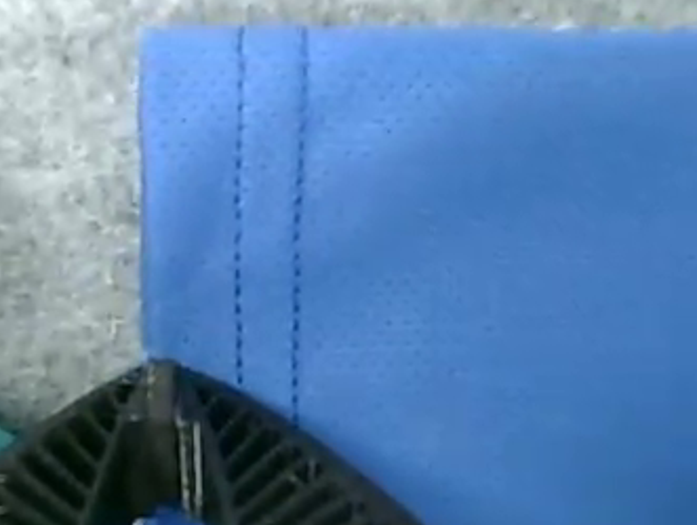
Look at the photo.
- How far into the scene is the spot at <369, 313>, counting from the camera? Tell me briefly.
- Seen from the camera, the spot at <369, 313> lies at a depth of 12.1 centimetres.
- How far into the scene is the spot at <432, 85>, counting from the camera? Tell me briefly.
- Seen from the camera, the spot at <432, 85> lies at a depth of 11.6 centimetres.
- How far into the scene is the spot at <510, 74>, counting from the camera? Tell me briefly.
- Seen from the camera, the spot at <510, 74> lies at a depth of 11.7 centimetres.
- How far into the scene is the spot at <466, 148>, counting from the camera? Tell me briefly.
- Seen from the camera, the spot at <466, 148> lies at a depth of 11.8 centimetres.
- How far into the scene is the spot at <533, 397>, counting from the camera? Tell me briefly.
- Seen from the camera, the spot at <533, 397> lies at a depth of 12.6 centimetres.
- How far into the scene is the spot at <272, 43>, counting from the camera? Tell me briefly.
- Seen from the camera, the spot at <272, 43> lies at a depth of 11.3 centimetres.
